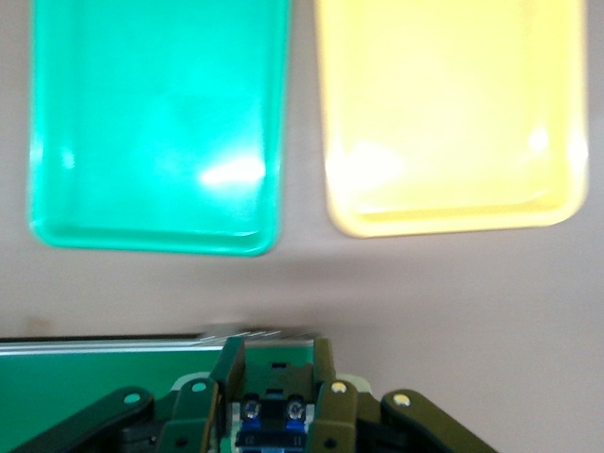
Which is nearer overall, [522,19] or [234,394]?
[234,394]

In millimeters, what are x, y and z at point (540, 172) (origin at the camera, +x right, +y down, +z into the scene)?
(264, -63, 405)

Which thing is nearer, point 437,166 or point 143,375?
point 143,375

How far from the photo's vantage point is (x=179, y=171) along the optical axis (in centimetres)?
39.6

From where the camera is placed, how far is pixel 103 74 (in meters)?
0.39

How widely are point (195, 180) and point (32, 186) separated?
0.16 m

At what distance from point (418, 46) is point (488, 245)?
0.23 meters

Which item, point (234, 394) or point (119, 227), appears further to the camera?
point (119, 227)

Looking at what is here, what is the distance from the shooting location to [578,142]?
0.38m

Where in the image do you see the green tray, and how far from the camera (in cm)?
(161, 123), 39.3 cm

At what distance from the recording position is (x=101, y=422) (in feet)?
0.32

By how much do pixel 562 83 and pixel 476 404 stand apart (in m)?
0.37

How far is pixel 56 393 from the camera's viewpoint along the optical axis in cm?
33.3

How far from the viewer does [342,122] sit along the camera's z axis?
0.39m

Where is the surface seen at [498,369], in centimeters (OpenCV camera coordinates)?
(22.3, 16.2, 41.6)

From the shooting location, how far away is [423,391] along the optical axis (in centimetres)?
41.4

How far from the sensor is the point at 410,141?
0.40 meters

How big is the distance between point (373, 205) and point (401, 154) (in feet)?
0.21
